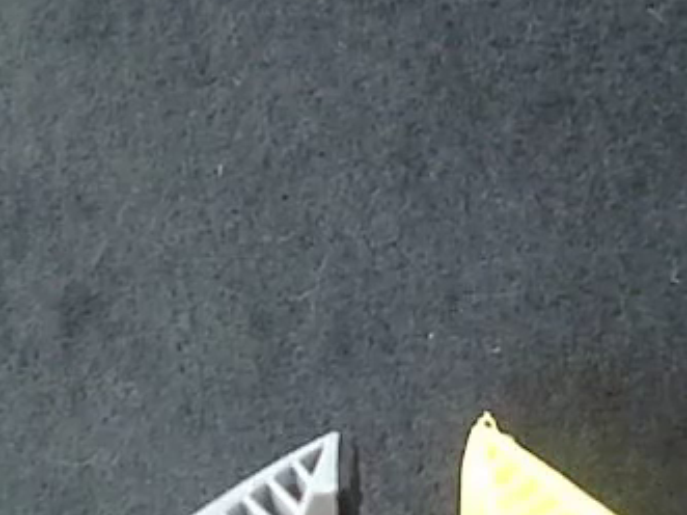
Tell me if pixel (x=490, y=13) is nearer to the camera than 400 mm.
yes

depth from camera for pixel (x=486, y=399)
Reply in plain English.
158 mm, roughly.

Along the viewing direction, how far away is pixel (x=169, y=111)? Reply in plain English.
Looks like 201 mm.

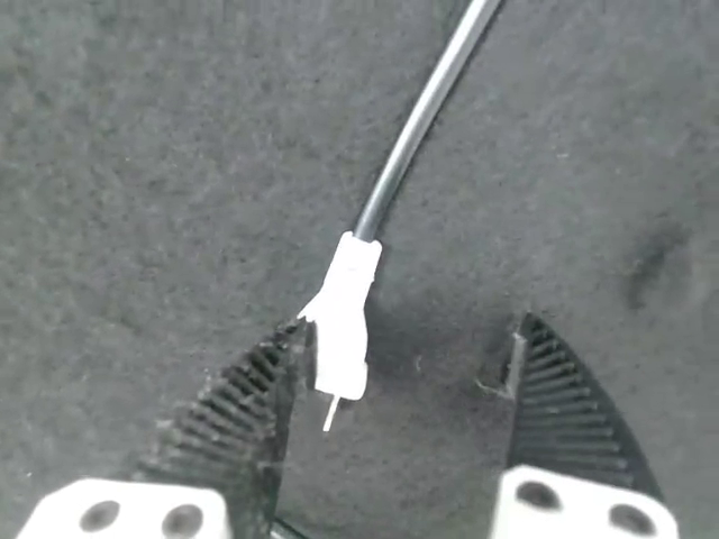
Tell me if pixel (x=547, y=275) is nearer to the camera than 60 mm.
no

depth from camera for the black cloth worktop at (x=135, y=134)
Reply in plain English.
101 mm, roughly.

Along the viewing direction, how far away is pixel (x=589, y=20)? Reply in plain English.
Looks like 89 mm.

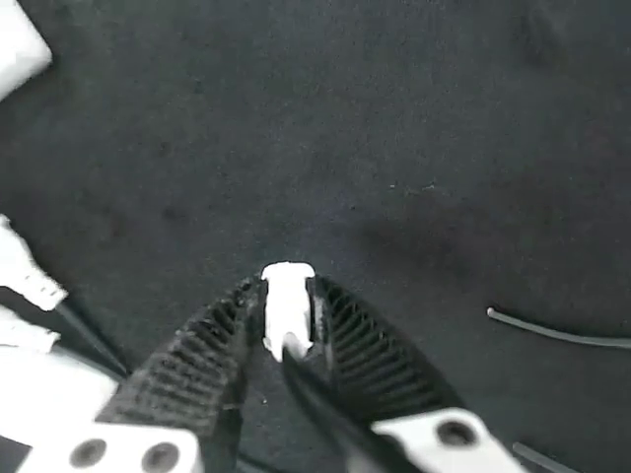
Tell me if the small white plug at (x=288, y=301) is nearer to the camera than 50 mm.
no

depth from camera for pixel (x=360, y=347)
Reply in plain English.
100 mm, roughly.

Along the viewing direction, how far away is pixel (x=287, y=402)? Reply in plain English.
Looks like 190 mm.

